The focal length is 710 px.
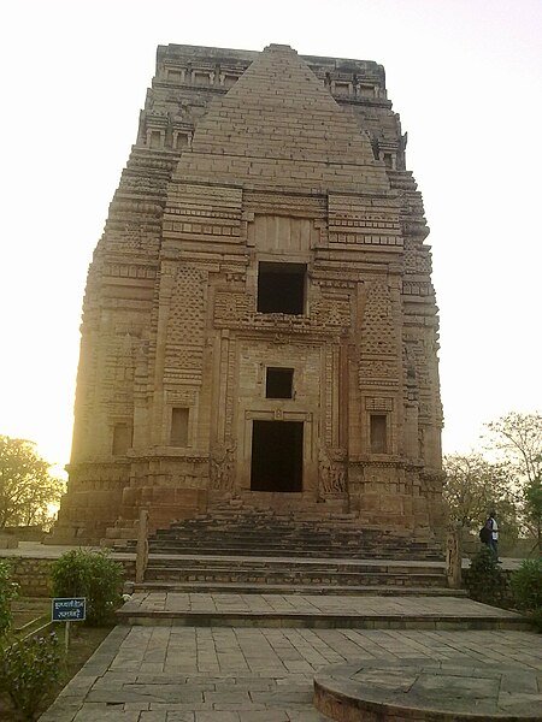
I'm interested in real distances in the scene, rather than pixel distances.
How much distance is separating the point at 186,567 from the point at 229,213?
456 inches

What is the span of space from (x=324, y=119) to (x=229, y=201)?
4.78 m

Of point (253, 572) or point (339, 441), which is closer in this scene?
point (253, 572)

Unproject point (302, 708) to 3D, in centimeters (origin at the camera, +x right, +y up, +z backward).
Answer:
(26, -280, -571)

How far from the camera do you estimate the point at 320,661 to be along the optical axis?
7641 mm

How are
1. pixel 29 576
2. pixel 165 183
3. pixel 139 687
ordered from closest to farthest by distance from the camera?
pixel 139 687
pixel 29 576
pixel 165 183

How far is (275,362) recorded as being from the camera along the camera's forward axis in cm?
2070

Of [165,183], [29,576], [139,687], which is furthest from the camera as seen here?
[165,183]

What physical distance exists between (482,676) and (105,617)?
569 cm

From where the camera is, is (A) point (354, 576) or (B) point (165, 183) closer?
(A) point (354, 576)

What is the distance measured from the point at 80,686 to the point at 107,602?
3631 millimetres

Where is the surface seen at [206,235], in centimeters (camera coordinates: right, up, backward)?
(-193, 377, -2122)

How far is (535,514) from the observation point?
16234mm

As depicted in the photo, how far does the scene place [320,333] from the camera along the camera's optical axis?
2086 centimetres

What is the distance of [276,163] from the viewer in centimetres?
2253

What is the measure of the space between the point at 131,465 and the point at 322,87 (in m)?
14.2

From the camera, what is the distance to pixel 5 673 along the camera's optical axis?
18.3 ft

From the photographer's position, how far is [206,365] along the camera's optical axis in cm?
2023

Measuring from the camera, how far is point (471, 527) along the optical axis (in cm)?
3494

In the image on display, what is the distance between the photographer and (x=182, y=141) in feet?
80.9

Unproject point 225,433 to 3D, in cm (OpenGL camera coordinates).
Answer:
(-126, -204, -1983)

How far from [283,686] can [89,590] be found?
4233mm
